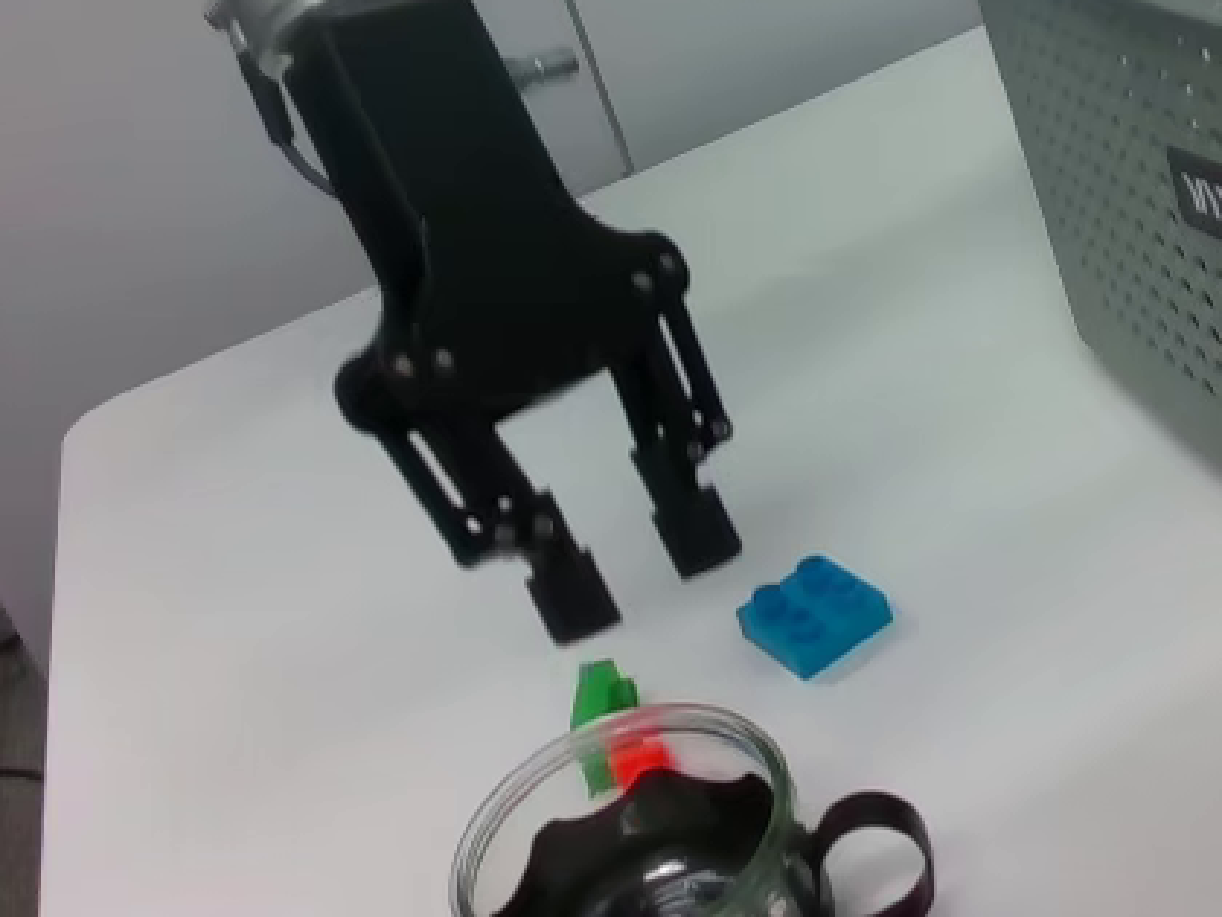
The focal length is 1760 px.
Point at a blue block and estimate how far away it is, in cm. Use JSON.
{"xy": [819, 612], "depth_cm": 49.7}
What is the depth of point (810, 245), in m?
0.736
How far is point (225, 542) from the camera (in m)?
0.670
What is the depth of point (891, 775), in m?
0.443
